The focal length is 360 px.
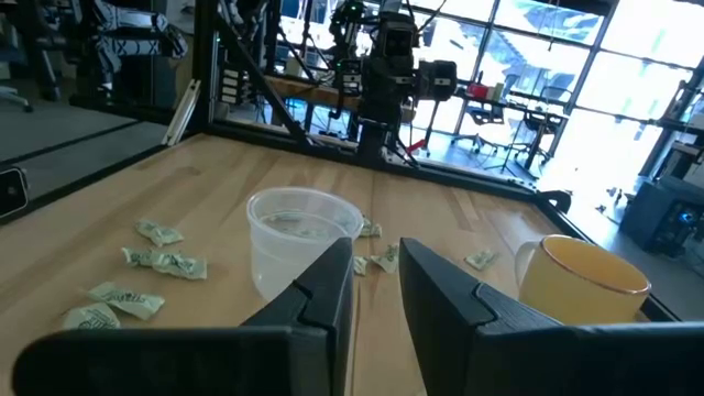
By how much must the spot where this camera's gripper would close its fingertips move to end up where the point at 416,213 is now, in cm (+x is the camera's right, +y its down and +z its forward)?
(9.9, 1.0, 48.1)

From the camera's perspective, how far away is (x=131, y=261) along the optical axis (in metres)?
0.332

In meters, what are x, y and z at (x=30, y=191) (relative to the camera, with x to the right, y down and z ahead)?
(-0.368, -0.005, 0.410)

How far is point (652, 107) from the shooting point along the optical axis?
4101 millimetres

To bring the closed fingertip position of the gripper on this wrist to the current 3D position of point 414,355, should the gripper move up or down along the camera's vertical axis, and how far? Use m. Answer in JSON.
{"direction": "down", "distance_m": 0.118}

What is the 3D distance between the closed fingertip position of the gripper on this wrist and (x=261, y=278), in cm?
24.1

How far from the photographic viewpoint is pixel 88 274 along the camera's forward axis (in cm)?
31.7

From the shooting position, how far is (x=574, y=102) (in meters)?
4.282

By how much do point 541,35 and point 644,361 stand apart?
5073mm

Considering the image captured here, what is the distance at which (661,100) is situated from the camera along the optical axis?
13.347 feet

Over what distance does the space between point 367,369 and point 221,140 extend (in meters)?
0.586

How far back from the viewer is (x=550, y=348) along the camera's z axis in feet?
0.142

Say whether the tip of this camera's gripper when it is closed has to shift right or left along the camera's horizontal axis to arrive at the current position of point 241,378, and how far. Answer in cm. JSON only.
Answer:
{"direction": "left", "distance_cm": 2.1}

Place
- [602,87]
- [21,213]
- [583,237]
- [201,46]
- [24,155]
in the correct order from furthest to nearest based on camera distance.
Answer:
1. [602,87]
2. [24,155]
3. [201,46]
4. [583,237]
5. [21,213]

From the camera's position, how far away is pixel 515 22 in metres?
4.195

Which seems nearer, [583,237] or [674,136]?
[583,237]

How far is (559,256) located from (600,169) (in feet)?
16.395

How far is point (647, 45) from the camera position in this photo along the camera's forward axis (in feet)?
13.099

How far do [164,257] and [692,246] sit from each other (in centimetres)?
402.9

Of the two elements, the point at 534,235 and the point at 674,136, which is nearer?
the point at 534,235

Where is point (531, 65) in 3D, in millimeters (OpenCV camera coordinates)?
(2188, -1570, 4278)

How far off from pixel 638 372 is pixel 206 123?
799mm

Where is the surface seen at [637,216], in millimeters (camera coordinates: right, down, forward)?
(2534, 174, 3127)

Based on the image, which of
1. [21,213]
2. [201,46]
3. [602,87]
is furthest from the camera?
[602,87]

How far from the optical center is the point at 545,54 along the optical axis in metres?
4.227

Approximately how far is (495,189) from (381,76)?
366 mm

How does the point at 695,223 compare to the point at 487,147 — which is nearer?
the point at 695,223
